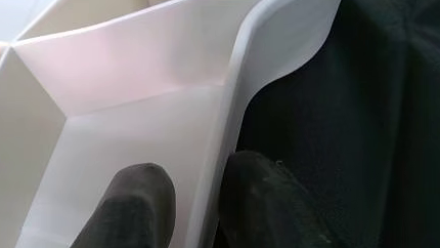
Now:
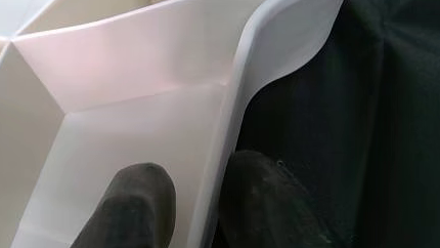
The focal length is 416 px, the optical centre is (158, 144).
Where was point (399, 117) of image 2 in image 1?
[423, 120]
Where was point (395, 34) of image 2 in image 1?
[417, 35]
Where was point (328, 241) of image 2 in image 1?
on the gripper
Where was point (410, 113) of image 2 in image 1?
[435, 116]
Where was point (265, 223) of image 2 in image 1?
on the gripper
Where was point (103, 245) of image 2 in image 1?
on the gripper
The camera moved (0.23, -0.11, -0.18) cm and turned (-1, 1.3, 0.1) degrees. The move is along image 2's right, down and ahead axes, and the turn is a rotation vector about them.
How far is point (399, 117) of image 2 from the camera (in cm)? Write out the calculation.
Same point in image 1: (423, 120)
Lens distortion: small
With the camera's turn undone = (423, 120) rotated by (1, -1.3, -0.1) degrees = (410, 113)
Parallax in x = 410 - 399 = 11 px
Pixels from centre = 410 - 158 = 252 px
Depth = (focal length · move right - pixels from centre · move ahead) / parallax = (416 · 0.23 - 252 · (-0.18)) / 11 = (95.68 - (-45.36)) / 11 = 141.04 / 11 = 12.8 cm
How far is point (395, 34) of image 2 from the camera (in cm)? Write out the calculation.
Same point in image 1: (417, 35)
Lens distortion: small
With the camera's turn undone = (417, 35) rotated by (1, -1.3, -0.1) degrees = (405, 28)
Parallax in x = 405 - 395 = 10 px
Pixels from centre = 405 - 158 = 247 px
Depth = (focal length · move right - pixels from centre · move ahead) / parallax = (416 · 0.23 - 247 · (-0.18)) / 10 = (95.68 - (-44.46)) / 10 = 140.14 / 10 = 14.0 cm
